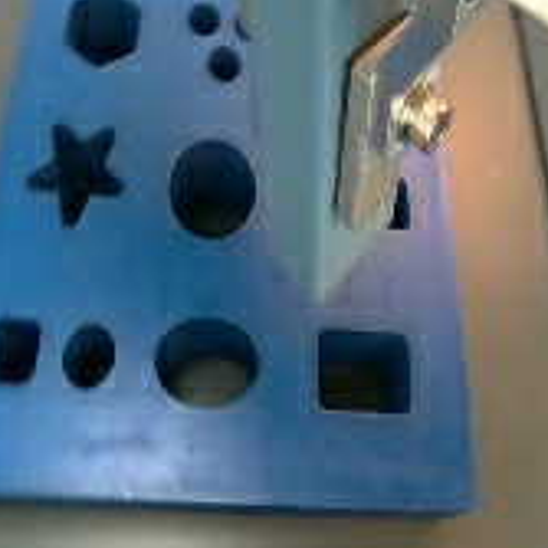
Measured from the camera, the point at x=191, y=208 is 0.295 meters away.
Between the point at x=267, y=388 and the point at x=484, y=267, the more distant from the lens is the point at x=484, y=267.
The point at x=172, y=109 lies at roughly 0.266 meters from the camera.
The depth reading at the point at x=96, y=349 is 0.246 meters.
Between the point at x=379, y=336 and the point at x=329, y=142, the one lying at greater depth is the point at x=379, y=336.
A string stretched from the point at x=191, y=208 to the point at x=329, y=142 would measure 0.173 meters.
